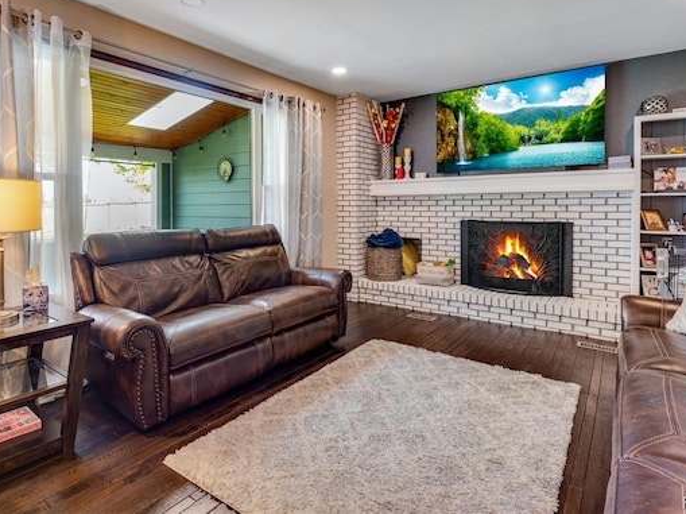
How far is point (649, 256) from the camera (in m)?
3.401
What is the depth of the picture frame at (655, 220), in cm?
339.6
